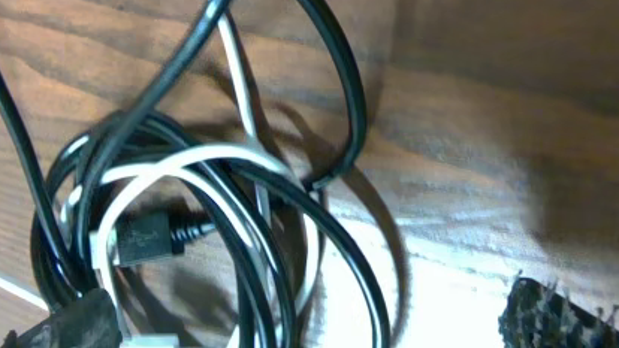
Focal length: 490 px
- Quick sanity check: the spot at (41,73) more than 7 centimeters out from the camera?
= Yes
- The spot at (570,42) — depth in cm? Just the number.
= 10.3
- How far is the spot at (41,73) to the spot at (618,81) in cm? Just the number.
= 17.7
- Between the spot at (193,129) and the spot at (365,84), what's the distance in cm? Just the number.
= 5.6
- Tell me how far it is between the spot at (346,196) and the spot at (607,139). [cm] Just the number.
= 6.2
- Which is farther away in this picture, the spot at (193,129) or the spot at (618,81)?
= spot at (193,129)
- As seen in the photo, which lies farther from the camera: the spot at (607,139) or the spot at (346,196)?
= spot at (346,196)
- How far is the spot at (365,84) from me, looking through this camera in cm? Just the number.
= 12.4
